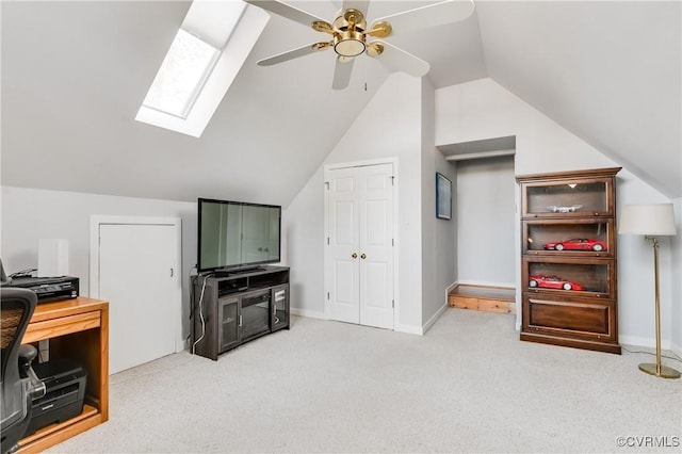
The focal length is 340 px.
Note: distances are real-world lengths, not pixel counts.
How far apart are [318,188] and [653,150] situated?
329cm

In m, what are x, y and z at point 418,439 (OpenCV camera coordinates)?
(0.43, 1.19, 1.89)

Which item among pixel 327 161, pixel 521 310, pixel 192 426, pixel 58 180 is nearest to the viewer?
pixel 192 426

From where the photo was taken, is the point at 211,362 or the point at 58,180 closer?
the point at 58,180

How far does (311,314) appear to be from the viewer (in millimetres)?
4504

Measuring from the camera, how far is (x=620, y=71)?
199 cm

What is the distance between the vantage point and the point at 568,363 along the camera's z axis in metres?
2.91

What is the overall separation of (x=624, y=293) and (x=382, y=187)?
274 cm

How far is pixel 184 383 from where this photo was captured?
2561 mm

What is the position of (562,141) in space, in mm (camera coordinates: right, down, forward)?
(2388, -926, 3646)

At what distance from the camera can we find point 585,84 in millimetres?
2447

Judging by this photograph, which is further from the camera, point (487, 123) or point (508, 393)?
point (487, 123)

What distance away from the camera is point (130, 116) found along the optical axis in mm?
2336

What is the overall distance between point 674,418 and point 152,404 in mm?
3313

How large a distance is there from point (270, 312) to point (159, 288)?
114 centimetres

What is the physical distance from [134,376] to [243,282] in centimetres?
123

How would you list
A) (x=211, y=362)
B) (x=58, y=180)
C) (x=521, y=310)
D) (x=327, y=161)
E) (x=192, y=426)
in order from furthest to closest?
(x=327, y=161)
(x=521, y=310)
(x=211, y=362)
(x=58, y=180)
(x=192, y=426)

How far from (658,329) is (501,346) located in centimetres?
120

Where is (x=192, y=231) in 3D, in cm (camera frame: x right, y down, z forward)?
(-149, 5, 339)

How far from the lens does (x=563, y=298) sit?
11.1ft

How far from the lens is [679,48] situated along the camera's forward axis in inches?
59.2

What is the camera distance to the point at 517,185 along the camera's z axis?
12.7 feet

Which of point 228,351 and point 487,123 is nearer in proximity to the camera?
point 228,351
